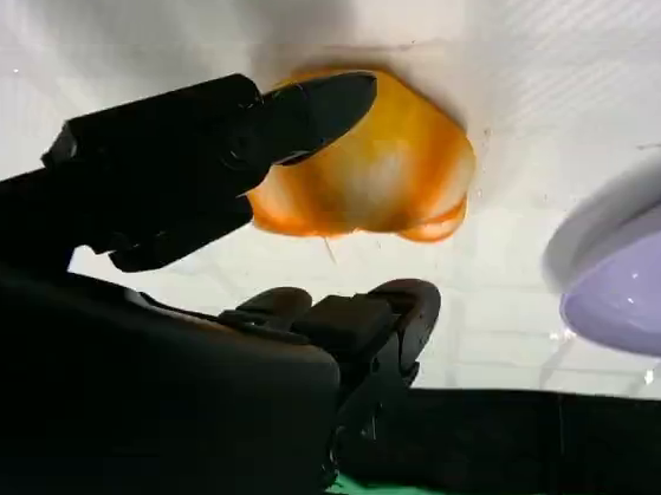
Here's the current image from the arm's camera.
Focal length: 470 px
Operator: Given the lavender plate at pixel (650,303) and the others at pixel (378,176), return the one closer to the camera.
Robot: The others.
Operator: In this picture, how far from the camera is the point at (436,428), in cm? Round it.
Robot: 85 cm.
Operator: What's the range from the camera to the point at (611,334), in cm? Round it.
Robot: 29 cm.
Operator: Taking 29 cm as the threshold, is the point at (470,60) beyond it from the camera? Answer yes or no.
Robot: No.
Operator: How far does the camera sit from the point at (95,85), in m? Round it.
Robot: 0.20 m.
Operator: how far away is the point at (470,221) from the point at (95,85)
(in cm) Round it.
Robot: 19 cm.
